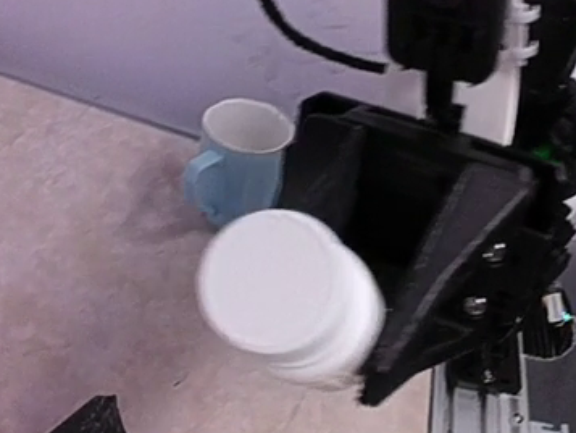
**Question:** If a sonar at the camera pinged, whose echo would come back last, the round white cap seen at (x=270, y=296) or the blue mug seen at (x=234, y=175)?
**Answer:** The blue mug

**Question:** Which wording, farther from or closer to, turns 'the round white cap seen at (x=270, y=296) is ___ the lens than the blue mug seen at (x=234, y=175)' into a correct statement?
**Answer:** Closer to

